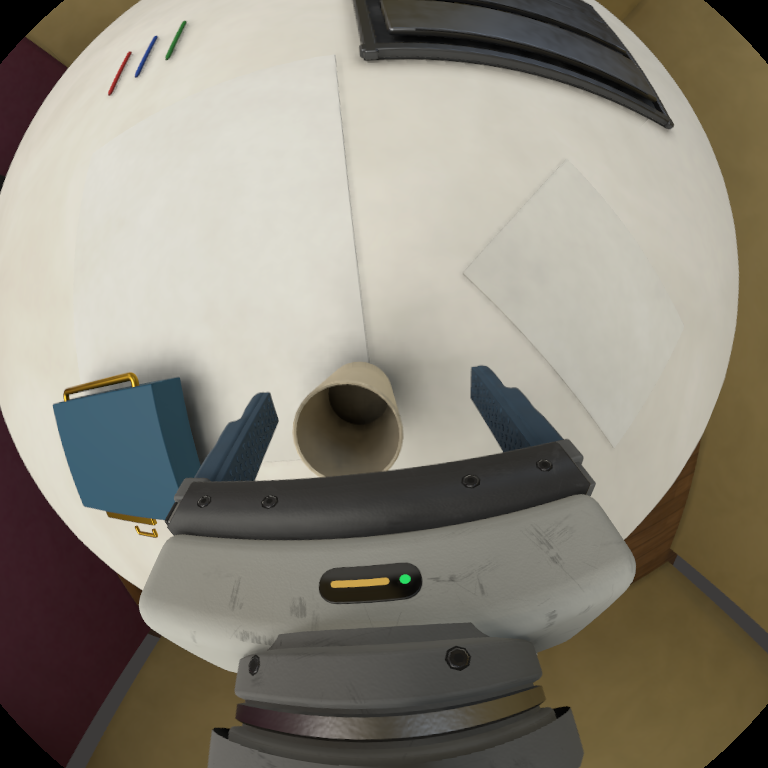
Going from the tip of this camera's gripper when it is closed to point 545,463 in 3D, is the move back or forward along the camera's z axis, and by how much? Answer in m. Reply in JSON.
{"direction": "back", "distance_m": 0.095}

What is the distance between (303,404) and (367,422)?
151 mm

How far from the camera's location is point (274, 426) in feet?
0.516

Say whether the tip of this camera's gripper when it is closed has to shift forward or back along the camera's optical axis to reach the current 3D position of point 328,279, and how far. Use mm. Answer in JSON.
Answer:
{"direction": "forward", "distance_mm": 144}

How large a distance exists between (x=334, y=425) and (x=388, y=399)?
0.124m

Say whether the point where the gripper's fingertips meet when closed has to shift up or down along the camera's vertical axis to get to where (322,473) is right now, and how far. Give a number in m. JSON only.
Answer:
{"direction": "down", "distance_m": 0.055}

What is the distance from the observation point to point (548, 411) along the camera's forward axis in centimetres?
34.0

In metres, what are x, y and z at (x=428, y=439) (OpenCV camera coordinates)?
(0.051, 0.064, 0.341)

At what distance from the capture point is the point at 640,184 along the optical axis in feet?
0.946

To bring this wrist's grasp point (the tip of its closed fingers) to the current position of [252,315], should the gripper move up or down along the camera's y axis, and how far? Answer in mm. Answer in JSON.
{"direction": "up", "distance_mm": 83}

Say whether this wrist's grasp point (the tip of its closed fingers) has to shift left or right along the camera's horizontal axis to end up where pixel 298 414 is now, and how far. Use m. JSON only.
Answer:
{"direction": "left", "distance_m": 0.048}

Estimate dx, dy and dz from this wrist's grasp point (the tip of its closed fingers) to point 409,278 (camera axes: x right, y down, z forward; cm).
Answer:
(3.4, -12.0, 14.8)

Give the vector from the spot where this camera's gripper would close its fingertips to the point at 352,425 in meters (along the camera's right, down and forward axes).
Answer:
(-0.027, 0.039, 0.160)

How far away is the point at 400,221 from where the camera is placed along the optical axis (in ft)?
0.989

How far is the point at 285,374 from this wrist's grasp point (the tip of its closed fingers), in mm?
189

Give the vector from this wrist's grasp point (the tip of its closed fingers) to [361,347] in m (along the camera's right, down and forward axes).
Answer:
(-0.017, -0.045, 0.156)

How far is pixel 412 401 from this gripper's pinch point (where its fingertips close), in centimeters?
17.4

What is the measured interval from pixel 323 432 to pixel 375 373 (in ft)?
0.224

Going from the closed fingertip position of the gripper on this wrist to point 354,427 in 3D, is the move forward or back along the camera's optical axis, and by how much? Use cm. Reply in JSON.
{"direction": "forward", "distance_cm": 15.4}

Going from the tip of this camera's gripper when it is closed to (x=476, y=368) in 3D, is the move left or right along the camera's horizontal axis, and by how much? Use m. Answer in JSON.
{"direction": "right", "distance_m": 0.056}
